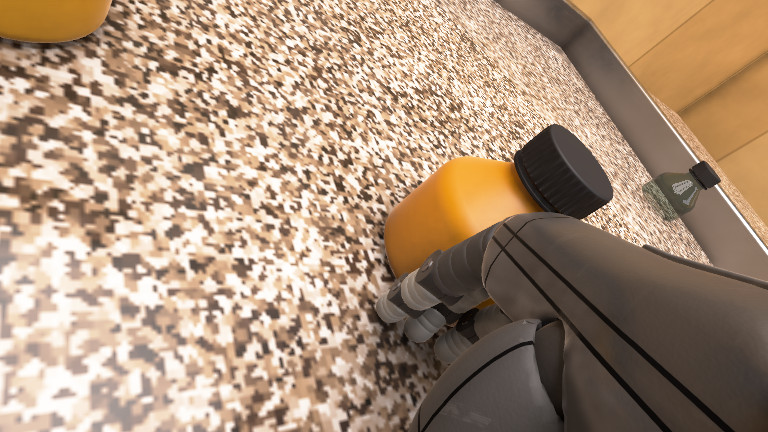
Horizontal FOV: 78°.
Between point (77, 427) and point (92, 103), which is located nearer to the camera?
point (77, 427)

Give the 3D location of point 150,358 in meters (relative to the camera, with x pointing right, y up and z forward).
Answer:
(-0.060, -0.037, 0.123)

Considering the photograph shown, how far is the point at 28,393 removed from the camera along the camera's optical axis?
0.340 feet

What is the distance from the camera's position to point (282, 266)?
0.167 meters

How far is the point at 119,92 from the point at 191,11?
2.79 inches

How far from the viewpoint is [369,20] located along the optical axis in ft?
1.109

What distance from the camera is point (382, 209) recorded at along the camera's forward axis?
22.3cm

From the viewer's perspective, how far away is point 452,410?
7.6cm

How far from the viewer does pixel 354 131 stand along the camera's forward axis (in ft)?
0.803

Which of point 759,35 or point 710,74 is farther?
point 710,74

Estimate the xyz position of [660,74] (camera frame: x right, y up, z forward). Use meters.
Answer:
(0.769, 0.393, 1.323)

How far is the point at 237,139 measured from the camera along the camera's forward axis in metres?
0.188

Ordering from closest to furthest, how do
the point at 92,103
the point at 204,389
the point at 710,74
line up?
the point at 204,389, the point at 92,103, the point at 710,74

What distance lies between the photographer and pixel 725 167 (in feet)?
4.769

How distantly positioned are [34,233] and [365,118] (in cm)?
16.9

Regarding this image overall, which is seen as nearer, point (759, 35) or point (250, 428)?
point (250, 428)

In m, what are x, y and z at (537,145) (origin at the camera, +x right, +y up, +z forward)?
(0.056, 0.026, 0.173)

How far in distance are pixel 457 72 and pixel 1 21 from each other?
1.031ft

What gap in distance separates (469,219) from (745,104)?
167.6 cm

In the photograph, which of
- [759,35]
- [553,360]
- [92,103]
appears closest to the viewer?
[553,360]

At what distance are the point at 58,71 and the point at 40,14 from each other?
0.017 m

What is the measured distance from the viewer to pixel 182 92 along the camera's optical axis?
18.3 centimetres

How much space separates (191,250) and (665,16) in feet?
4.245
